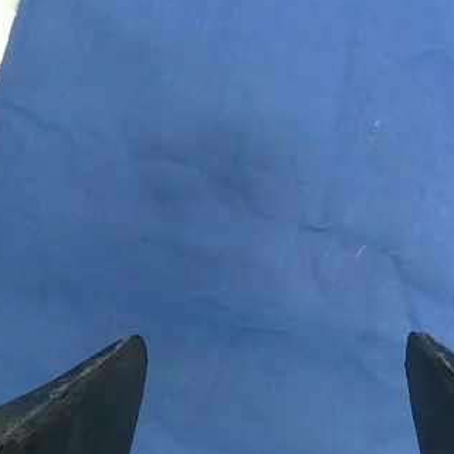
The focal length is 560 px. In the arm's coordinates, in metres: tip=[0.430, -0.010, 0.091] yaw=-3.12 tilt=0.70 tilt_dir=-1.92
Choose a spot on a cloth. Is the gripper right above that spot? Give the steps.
Cloth: pixel (287, 138)
Where the gripper would land: (228, 276)
Offset right in the picture ≈ 0.023 m
Offset up in the picture ≈ 0.054 m
Picture right, in the arm's axes = (cos(yaw), sin(yaw)) = (cos(-3.12), sin(-3.12)) = (-1.000, -0.022)
Picture up, in the arm's axes = (-sin(yaw), cos(yaw)) = (0.022, -1.000)
Move = offset right × picture right + offset up × picture up = 0.023 × (-1.000, -0.022) + 0.054 × (0.022, -1.000) = (-0.022, -0.055) m
Goal = tip + move = (0.430, -0.010) + (-0.022, -0.055) = (0.408, -0.065) m
Length of the move = √((-0.022)² + (-0.055)²) = 0.059 m
Lined up (within 0.02 m)? 0.059 ≥ 0.02, so no
